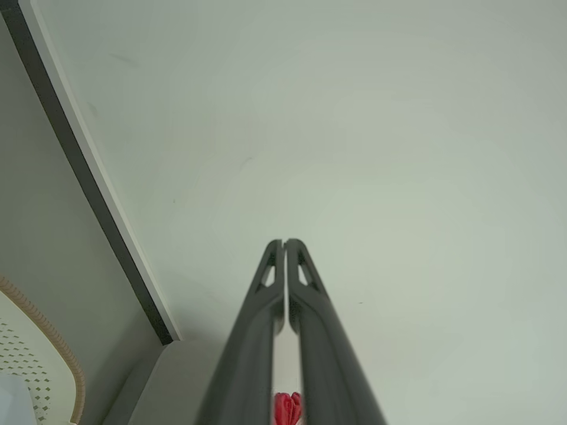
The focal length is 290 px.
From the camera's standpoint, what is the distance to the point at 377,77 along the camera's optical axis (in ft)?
1.617

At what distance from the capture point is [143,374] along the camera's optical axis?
2.080 ft

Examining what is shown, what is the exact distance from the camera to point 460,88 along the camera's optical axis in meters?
0.491

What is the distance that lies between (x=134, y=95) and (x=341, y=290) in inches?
24.44

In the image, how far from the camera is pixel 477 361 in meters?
0.820

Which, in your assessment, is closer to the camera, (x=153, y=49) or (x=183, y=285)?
(x=153, y=49)

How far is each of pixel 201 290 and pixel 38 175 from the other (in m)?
0.434

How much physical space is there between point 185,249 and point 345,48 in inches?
21.22

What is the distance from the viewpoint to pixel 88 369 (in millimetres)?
578

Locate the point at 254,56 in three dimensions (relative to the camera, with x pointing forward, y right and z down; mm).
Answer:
(487, -48, -261)

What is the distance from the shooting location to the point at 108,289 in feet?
2.190

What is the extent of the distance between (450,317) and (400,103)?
573mm

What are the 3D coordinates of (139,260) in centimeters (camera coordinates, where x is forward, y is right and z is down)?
(70.0, -35.7, 11.9)

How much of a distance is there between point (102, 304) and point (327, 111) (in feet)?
2.126

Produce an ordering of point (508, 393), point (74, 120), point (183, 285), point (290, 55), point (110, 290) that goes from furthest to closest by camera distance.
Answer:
1. point (508, 393)
2. point (183, 285)
3. point (110, 290)
4. point (74, 120)
5. point (290, 55)

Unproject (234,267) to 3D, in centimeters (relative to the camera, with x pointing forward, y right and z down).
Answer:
(70.8, -12.2, 13.6)

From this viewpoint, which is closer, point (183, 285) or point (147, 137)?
point (147, 137)

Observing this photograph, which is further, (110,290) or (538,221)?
(110,290)

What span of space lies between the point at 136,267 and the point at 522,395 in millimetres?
1258

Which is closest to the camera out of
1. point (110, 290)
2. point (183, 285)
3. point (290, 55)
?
point (290, 55)

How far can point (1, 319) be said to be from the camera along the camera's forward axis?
33.1cm

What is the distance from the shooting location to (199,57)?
0.493m

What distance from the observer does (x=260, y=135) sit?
550 mm
